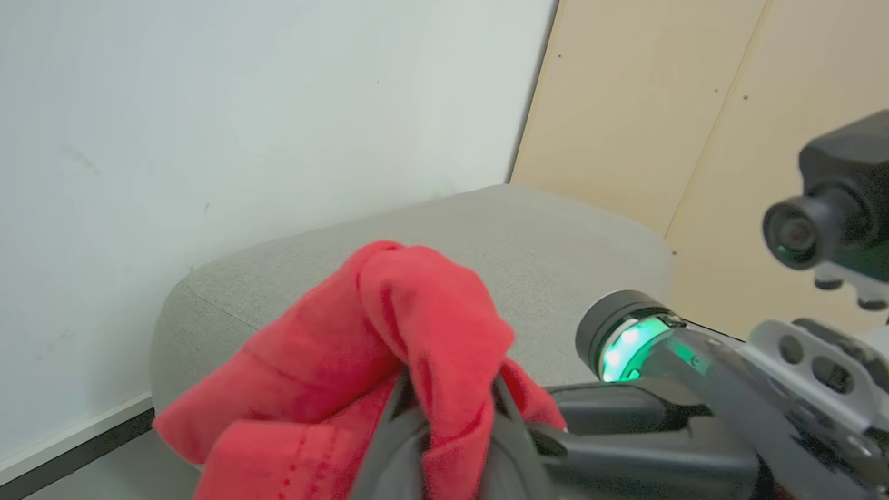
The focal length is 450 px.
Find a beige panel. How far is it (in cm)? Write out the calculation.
Pixel: (717, 106)
Edges: (549, 40), (722, 104)
Size in the image = √((722 − 549)² + (104 − 40)²) = 184 px
Actual size ≈ 55.5 cm
Distance = focal length × actual size / size in the image = 450 × 55.5 / 184 = 135.7 cm
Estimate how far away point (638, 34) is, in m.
1.29
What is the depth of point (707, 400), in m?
0.14
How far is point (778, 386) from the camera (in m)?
0.13
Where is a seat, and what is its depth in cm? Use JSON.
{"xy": [545, 242], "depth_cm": 75.5}
